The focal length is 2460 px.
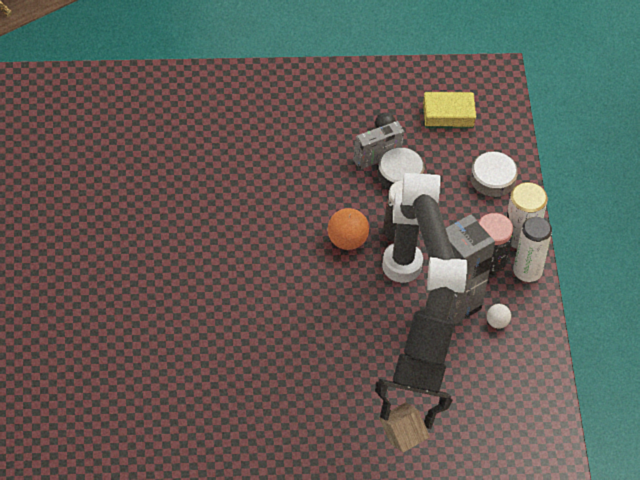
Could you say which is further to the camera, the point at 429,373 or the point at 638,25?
the point at 638,25

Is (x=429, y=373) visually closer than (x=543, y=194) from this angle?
Yes

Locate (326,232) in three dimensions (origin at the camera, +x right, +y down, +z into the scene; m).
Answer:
(0.012, -0.014, 4.472)

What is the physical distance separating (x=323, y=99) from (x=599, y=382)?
992 mm

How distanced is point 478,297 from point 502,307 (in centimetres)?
4.6

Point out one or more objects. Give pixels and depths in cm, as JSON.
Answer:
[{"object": "can", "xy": [525, 207], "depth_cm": 438.0}]

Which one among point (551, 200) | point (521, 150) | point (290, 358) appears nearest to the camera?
point (290, 358)

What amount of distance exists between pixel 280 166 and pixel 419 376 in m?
0.696

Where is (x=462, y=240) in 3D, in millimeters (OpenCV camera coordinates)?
(244, 1, 4220)

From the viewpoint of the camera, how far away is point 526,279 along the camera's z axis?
14.513 feet

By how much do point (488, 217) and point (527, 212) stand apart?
0.229 feet

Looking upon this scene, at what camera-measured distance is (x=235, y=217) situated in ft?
14.694

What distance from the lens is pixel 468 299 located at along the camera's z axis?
4327 millimetres

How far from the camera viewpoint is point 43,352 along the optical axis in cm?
428.0

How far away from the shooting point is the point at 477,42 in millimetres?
5763

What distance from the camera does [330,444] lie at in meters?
4.206

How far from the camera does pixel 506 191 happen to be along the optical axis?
4535 millimetres

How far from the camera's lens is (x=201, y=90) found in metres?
4.650
